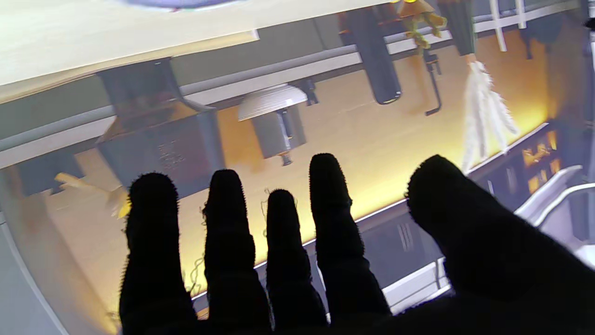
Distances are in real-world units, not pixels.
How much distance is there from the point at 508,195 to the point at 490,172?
12.1 cm

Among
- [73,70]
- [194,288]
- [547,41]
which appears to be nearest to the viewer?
[73,70]

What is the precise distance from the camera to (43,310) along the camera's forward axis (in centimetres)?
42.7

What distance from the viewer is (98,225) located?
441mm

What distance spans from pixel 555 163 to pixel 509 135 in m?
0.335

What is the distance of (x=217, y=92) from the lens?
1.603 ft

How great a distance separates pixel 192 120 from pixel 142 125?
8.4cm

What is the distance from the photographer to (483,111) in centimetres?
73.4

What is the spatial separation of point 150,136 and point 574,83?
1.327 m

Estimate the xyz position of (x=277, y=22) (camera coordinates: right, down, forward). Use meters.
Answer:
(-0.031, -0.290, 0.507)

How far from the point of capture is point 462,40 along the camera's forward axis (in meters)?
0.707

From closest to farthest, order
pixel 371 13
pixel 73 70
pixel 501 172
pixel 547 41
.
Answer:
pixel 73 70
pixel 371 13
pixel 501 172
pixel 547 41

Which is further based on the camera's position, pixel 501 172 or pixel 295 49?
pixel 501 172

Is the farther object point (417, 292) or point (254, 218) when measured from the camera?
point (417, 292)

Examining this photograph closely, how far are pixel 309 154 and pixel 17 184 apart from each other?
0.512m

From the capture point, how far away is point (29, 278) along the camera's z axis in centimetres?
41.7

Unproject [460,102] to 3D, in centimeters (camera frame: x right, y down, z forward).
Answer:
(46.2, -17.9, 69.8)

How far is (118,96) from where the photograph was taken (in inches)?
17.29

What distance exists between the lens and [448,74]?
683mm

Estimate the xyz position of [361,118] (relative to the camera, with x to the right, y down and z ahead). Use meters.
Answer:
(0.158, -0.112, 0.590)

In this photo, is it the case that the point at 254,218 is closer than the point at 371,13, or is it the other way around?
the point at 254,218

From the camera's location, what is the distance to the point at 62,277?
0.432m

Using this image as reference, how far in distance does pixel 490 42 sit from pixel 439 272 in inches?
27.57
